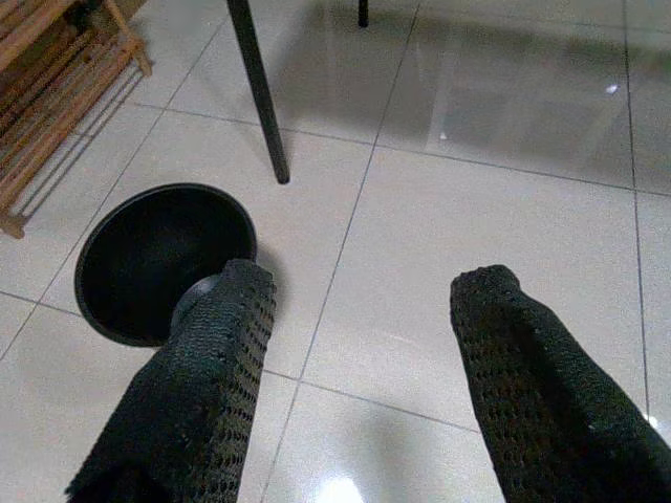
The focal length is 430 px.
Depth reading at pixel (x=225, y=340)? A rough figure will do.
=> around 67 millimetres
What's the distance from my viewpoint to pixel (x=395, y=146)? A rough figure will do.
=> around 977 millimetres
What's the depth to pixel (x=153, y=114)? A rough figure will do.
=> around 1078 millimetres
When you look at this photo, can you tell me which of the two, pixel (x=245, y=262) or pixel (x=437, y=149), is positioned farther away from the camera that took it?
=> pixel (x=437, y=149)
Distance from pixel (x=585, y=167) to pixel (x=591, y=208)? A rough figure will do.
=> around 103 millimetres
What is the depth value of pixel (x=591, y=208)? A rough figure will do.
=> around 867 millimetres
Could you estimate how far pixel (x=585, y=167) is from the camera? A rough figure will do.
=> around 912 millimetres
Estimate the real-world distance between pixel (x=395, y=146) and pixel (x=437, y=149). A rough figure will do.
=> around 95 millimetres
